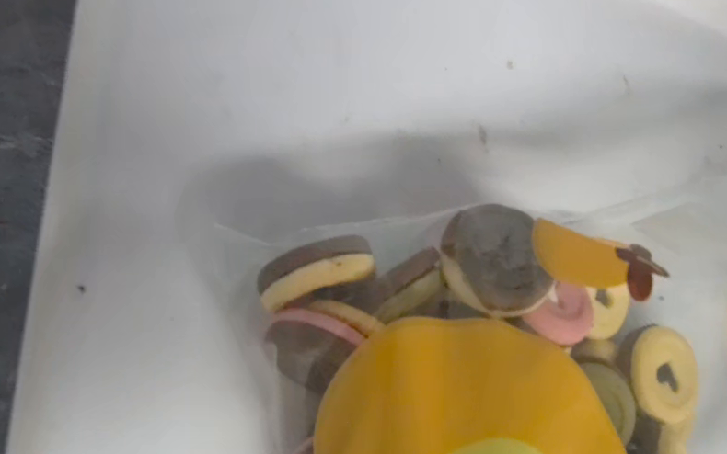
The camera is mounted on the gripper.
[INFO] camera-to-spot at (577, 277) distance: 15.3 centimeters
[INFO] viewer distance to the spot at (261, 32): 17.9 centimeters
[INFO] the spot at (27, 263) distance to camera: 14.8 centimeters
